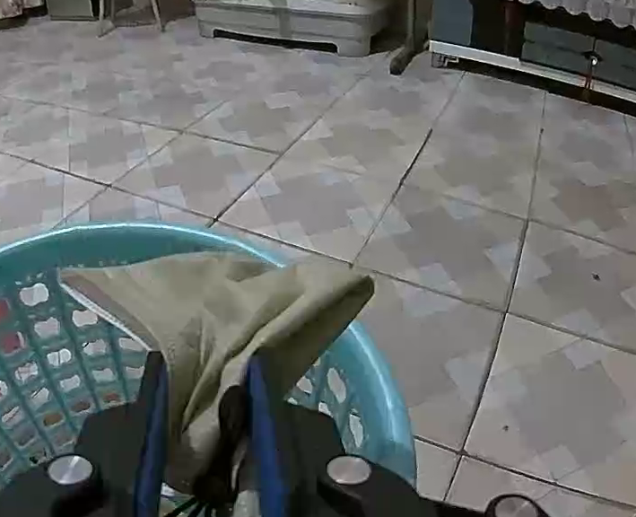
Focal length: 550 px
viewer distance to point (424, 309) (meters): 0.95
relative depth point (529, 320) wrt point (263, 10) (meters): -0.98
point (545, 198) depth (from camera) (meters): 1.23
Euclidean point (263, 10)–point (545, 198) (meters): 1.27
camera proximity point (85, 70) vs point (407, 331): point (407, 331)
